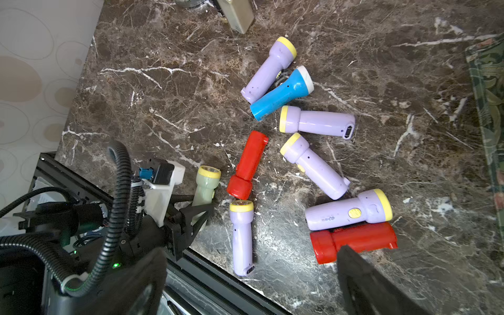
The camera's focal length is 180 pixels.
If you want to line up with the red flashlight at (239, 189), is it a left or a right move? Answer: The red flashlight at (239, 189)? left.
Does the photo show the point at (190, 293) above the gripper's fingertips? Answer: No.
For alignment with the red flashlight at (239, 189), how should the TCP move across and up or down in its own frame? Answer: The gripper should go 2.4 cm to the left and 10.4 cm down.
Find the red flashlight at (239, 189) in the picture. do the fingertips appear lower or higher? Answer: In the picture, the fingertips appear lower than the red flashlight at (239, 189).
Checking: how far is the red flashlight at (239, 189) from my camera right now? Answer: Depth: 31.8 cm.
